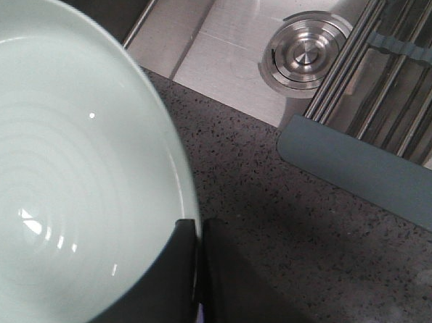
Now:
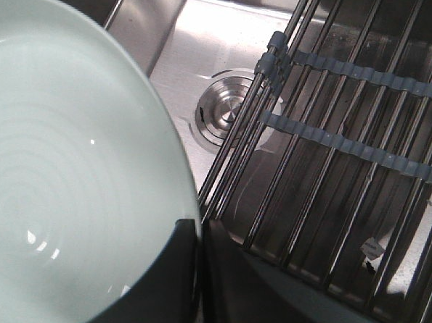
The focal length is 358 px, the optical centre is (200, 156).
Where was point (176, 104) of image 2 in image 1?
[245, 46]
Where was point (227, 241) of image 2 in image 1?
on the gripper
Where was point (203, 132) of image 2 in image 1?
[274, 74]
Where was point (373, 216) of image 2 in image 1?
out of view
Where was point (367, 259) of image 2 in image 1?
out of view
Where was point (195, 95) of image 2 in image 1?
[266, 37]
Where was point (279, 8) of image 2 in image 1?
out of view
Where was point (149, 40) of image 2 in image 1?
out of view
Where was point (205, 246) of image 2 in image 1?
on the gripper
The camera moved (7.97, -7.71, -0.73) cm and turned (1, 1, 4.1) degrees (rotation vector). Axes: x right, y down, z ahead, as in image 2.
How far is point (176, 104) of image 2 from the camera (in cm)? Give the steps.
Match in image 1: (245, 46)
Lens distortion: small
With the camera's turn undone = (245, 46) rotated by (-1, -1, -4.1) degrees = (231, 50)
Parallax in x = 231 - 176 = 55 px
Pixels from centre = 231 - 200 = 31 px
Depth = (focal length * move right - pixels from centre * move ahead) / parallax = (358 * 7.97 - 31 * (-0.73)) / 55 = (2853.26 - (-22.63)) / 55 = 2875.89 / 55 = 52.3 cm
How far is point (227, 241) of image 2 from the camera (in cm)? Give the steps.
Match in image 1: it moves with the camera, so can't triangulate
Depth by eye ~ 10.0 cm
